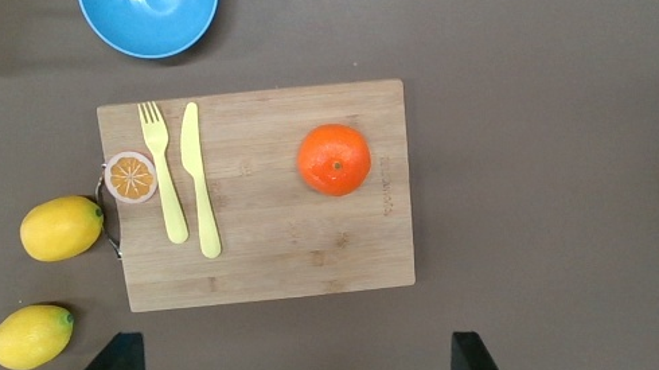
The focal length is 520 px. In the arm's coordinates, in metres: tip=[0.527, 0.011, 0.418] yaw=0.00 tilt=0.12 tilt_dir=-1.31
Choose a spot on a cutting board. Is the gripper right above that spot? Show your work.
Cutting board: at (293, 241)
Going straight down, the gripper lands at: (310, 134)
Offset right in the picture ≈ -0.024 m
Offset up in the picture ≈ -0.127 m
Picture right, in the arm's axes = (cos(yaw), sin(yaw)) = (cos(0.00), sin(0.00)) = (1.000, 0.000)
Picture up, in the arm's axes = (-sin(yaw), cos(yaw)) = (0.000, 1.000)
Move = offset right × picture right + offset up × picture up = -0.024 × (1.000, 0.000) + (-0.127) × (0.000, 1.000) = (-0.024, -0.127) m
Goal = tip + move = (0.527, 0.011) + (-0.024, -0.127) = (0.503, -0.116) m
Distance to move = √((-0.024)² + (-0.127)²) = 0.129 m
Lined up (within 0.02 m)? 0.129 ≥ 0.02, so no
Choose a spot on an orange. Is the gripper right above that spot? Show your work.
Orange: at (335, 151)
Going straight down, the gripper lands at: (310, 134)
Offset right in the picture ≈ 0.024 m
Offset up in the picture ≈ -0.014 m
Picture right, in the arm's axes = (cos(yaw), sin(yaw)) = (cos(0.00), sin(0.00)) = (1.000, 0.000)
Picture up, in the arm's axes = (-sin(yaw), cos(yaw)) = (0.000, 1.000)
Move = offset right × picture right + offset up × picture up = 0.024 × (1.000, 0.000) + (-0.014) × (0.000, 1.000) = (0.024, -0.014) m
Goal = tip + move = (0.527, 0.011) + (0.024, -0.014) = (0.551, -0.003) m
Distance to move = √(0.024² + (-0.014)²) = 0.028 m
Lined up (within 0.02 m)? 0.028 ≥ 0.02, so no
